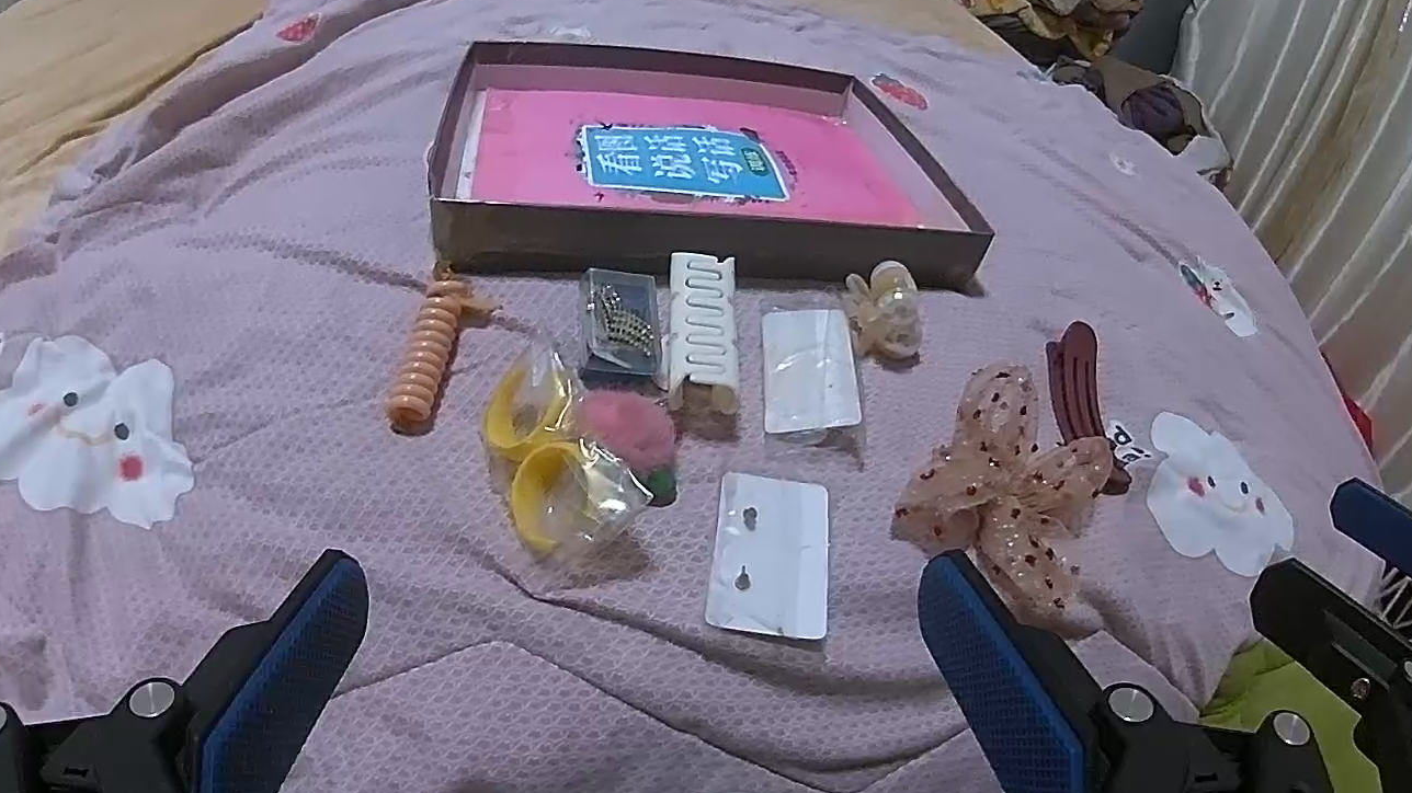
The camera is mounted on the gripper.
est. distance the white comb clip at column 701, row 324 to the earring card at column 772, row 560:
10 centimeters
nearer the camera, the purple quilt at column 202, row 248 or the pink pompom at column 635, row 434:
The pink pompom
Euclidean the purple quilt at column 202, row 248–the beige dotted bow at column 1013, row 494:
40 centimeters
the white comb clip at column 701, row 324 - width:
3 centimeters
